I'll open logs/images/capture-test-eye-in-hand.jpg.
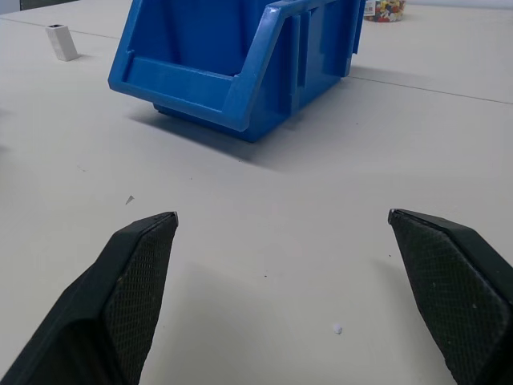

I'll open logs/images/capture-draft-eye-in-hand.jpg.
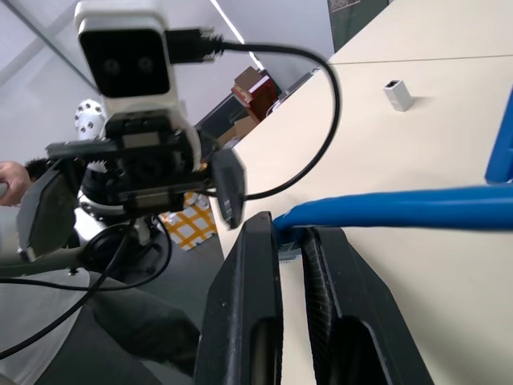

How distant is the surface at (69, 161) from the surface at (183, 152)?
5.8 centimetres
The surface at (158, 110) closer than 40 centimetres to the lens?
yep
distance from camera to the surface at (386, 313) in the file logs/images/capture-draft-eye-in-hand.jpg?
6.2 centimetres
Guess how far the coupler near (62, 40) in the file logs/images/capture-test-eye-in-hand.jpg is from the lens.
34.8 centimetres
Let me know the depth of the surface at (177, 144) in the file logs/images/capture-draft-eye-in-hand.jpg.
17.2 centimetres
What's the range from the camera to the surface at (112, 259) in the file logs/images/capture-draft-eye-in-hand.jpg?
31.9 centimetres
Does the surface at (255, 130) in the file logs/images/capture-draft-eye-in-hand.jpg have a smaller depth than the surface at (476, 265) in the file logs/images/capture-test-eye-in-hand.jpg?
nope
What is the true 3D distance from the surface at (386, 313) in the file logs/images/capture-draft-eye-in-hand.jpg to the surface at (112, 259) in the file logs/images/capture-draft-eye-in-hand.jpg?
31.0 centimetres
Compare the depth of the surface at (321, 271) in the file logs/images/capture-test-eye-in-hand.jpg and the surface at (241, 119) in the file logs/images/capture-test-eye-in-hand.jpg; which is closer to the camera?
the surface at (321, 271) in the file logs/images/capture-test-eye-in-hand.jpg
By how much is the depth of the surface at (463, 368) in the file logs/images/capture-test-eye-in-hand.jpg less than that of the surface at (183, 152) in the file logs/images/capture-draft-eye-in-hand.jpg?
11.2 centimetres
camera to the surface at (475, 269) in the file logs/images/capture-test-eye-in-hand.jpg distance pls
6.4 centimetres
